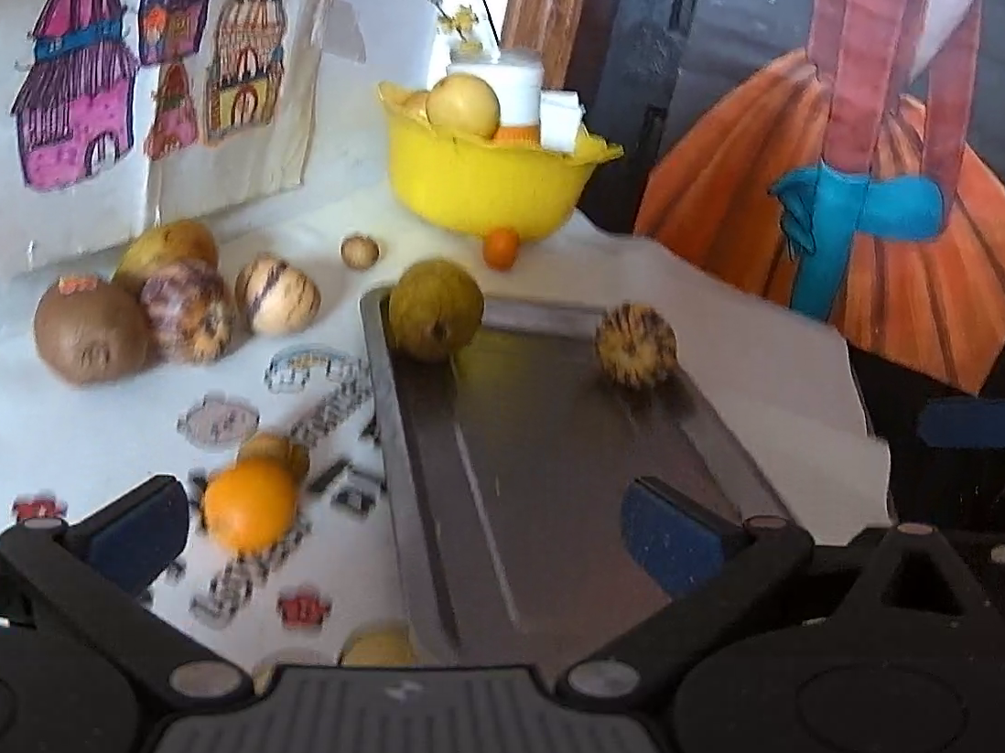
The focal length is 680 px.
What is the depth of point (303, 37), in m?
0.466
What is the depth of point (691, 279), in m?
0.606
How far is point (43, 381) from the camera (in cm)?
29.6
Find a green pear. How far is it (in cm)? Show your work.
Location: (433, 308)
Edges: (416, 360), (452, 262)
Apparent size = sqrt((452 - 416)^2 + (360 - 262)^2) = 104 px
True size: about 6.0 cm
Distance = focal length * true size / apparent size = 680 * 6.0 / 104 = 39.2 cm
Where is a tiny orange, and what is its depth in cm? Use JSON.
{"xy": [502, 247], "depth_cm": 52.3}
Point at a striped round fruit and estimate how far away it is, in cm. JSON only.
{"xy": [634, 345], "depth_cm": 38.5}
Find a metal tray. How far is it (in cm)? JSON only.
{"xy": [536, 489], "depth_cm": 30.6}
